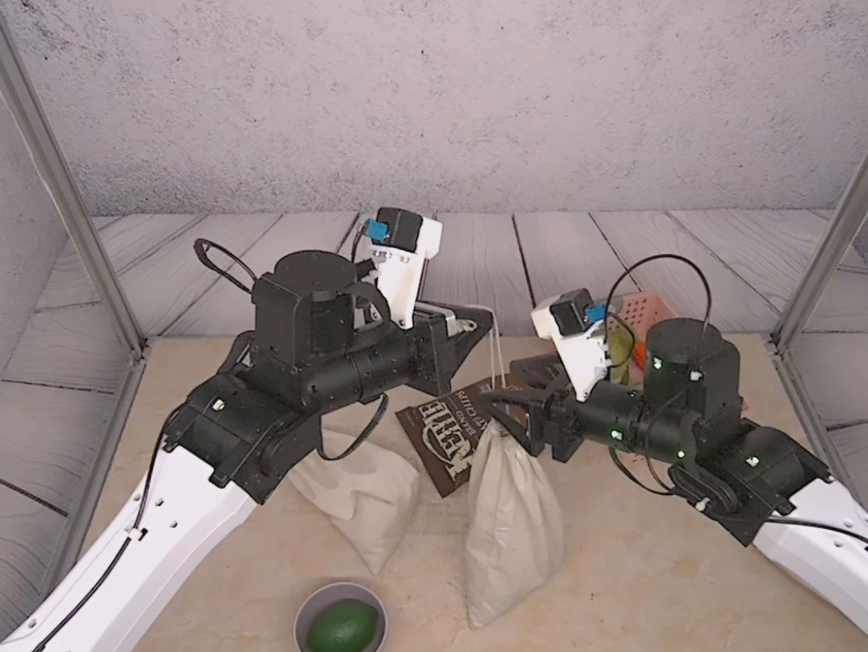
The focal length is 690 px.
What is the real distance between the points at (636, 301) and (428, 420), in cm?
42.8
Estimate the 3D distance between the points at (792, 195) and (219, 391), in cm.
96.5
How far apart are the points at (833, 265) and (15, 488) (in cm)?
127.0
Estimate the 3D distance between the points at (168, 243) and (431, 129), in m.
0.47
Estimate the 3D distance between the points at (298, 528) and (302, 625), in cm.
15.4
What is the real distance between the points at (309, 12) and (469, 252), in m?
0.43
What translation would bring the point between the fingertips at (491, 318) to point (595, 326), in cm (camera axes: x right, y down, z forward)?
8.5, 1.0, -3.4
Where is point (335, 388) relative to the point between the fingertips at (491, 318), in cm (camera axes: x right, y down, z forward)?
-12.8, 6.3, -10.6
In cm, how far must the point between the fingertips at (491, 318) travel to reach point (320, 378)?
18.8
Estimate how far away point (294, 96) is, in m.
0.94
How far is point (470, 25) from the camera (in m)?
0.88
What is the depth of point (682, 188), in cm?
104.9
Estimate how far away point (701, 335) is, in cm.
53.5
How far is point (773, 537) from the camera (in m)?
0.50
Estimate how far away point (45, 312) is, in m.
1.00
